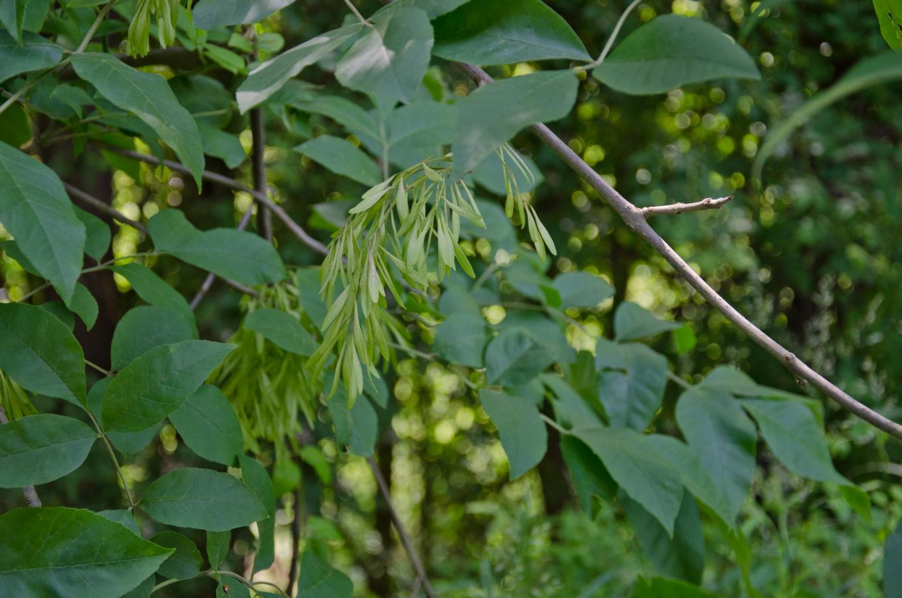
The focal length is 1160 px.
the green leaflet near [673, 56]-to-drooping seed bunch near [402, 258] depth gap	8.8 centimeters
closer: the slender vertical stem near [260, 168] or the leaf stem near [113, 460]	the leaf stem
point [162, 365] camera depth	60.8 centimeters
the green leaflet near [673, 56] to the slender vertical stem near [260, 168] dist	45.2 centimeters
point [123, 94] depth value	59.5 centimeters
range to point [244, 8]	58.2 centimeters
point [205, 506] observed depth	60.9 centimeters
